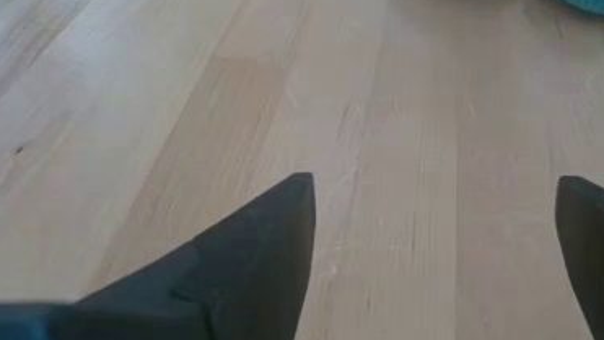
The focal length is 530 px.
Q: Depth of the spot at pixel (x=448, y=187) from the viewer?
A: 24.4 centimetres
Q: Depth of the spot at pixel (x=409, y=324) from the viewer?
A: 20.3 centimetres
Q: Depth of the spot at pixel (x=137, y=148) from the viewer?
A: 27.4 centimetres
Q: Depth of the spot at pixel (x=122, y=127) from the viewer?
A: 28.5 centimetres
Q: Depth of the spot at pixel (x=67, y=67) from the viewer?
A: 32.1 centimetres
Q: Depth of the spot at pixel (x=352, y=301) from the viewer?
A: 21.2 centimetres
